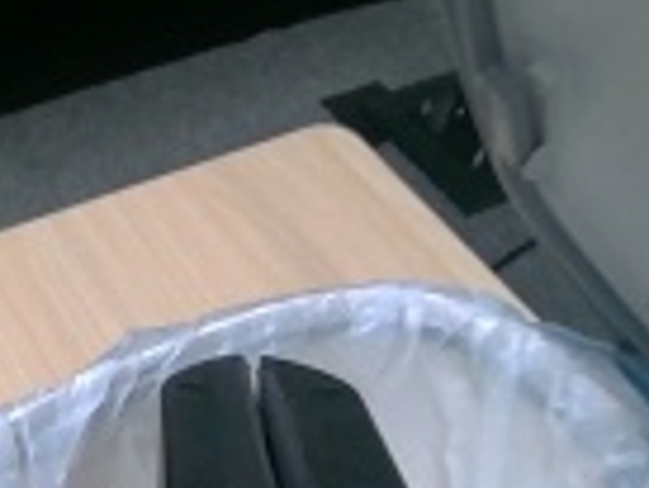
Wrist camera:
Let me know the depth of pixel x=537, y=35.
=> Depth: 248 mm.
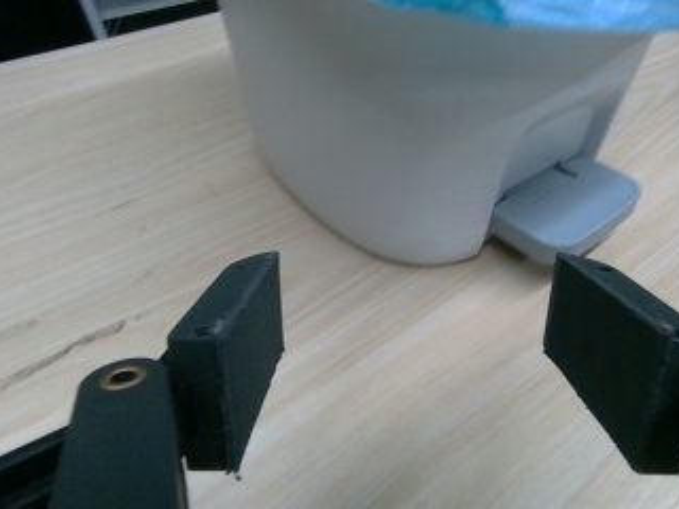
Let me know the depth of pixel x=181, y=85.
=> Depth: 359 mm.
